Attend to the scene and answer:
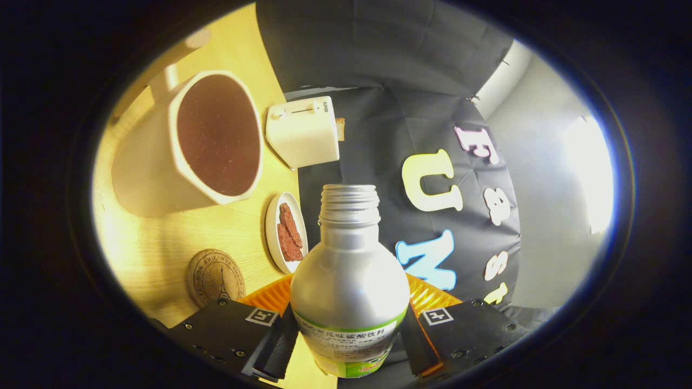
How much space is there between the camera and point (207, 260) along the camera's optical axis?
12.0cm

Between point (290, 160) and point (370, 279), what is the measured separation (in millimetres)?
425

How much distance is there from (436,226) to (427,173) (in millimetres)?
275

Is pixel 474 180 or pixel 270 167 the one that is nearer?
pixel 270 167

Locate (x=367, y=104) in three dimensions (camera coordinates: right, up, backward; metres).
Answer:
(0.087, 0.589, -0.796)

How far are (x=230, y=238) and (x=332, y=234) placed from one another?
17.3cm

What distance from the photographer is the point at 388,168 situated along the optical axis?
0.73 m

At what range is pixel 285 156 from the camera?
0.40 meters

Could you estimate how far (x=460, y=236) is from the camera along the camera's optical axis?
70.5 cm

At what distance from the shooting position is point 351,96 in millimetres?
794

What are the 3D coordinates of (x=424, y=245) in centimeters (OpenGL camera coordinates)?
(30.4, -20.8, -67.8)

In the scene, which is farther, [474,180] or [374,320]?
[474,180]

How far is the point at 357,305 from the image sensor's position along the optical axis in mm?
66

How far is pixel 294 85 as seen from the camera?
2.272 ft

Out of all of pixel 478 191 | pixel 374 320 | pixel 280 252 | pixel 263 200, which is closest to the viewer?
pixel 374 320

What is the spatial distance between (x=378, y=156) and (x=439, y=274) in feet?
2.16

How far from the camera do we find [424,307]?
0.254ft

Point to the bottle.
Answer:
(348, 281)

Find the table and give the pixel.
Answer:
[162,243]

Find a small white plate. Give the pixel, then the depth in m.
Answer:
[273,232], 0.259 m

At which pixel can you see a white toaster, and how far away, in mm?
[302,132], 330 mm
